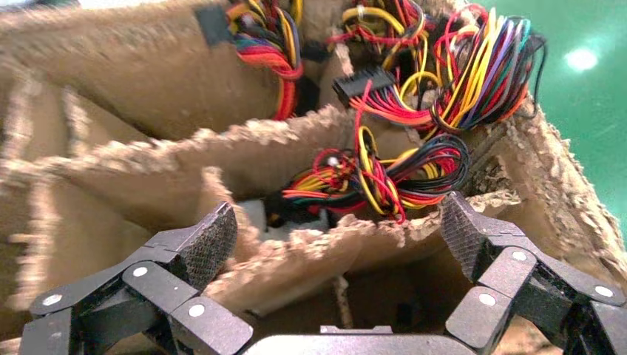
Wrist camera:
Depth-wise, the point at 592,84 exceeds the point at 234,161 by 118.7 centimeters.
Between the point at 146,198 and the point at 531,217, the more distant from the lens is the point at 146,198.
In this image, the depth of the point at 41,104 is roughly 21.3 centimeters.
